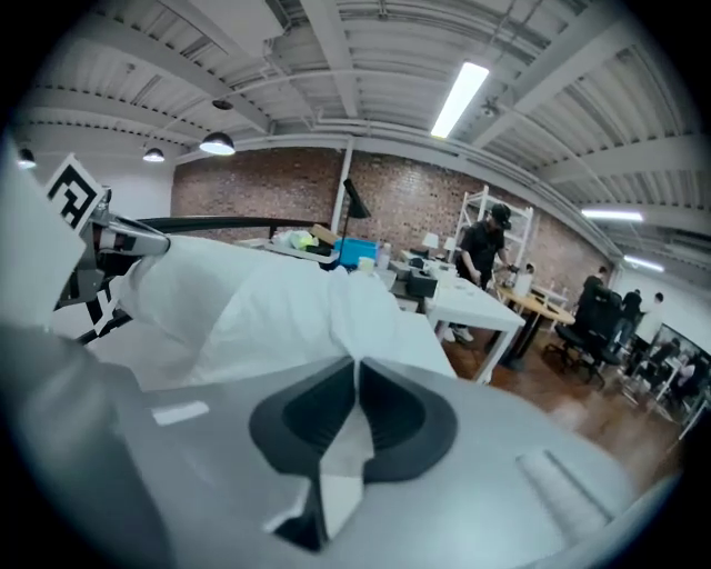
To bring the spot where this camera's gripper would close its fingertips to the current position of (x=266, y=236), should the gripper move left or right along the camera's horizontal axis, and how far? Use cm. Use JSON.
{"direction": "left", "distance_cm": 189.9}

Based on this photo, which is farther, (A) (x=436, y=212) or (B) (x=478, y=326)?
(A) (x=436, y=212)

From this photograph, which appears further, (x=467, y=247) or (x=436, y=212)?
(x=436, y=212)

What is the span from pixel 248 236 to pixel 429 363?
4.038m

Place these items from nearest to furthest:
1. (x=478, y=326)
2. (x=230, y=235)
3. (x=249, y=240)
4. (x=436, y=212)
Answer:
(x=478, y=326) → (x=249, y=240) → (x=436, y=212) → (x=230, y=235)

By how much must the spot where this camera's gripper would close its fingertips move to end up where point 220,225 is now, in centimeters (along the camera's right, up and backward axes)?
(-85.3, 37.8, -75.0)

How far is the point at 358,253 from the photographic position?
1113 mm

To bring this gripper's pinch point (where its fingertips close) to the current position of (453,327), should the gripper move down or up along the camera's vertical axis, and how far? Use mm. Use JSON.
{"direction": "down", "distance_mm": 560}

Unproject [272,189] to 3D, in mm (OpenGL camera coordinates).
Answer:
(-1701, 1755, -2940)

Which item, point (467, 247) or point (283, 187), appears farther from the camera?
point (283, 187)

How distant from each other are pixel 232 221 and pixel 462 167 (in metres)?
3.396

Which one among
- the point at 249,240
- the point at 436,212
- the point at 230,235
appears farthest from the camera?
the point at 230,235

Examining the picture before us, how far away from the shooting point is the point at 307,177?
2802 mm

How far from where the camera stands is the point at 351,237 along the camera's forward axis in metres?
2.965

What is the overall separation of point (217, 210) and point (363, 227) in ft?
11.920

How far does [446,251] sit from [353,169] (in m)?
2.193

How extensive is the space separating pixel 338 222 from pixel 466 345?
2.643 metres

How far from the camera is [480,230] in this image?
1.383m

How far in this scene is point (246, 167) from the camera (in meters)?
2.879

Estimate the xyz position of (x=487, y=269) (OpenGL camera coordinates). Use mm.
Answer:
(1322, 73, -1458)

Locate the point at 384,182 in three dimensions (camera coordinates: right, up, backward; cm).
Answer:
(47.6, 161.9, -265.0)

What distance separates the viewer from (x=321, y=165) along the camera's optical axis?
2713 mm

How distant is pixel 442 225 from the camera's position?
268.1 cm

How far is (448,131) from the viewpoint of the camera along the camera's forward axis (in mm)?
1437

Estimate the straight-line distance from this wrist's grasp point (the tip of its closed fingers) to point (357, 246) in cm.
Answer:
103.1

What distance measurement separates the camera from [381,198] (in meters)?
2.725

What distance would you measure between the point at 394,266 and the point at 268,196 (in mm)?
3215
